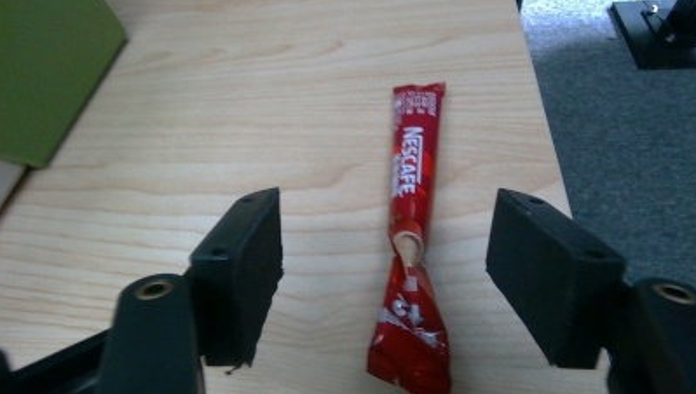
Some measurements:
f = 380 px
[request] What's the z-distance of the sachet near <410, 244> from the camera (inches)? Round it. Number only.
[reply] 5
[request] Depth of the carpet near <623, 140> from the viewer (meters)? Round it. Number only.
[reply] 0.89
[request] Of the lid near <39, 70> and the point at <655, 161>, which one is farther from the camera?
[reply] point at <655, 161>
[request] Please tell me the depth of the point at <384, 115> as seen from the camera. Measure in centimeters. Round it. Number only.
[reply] 20
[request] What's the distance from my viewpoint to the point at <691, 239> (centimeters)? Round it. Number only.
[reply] 75
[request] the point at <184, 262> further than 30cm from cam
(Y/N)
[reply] N
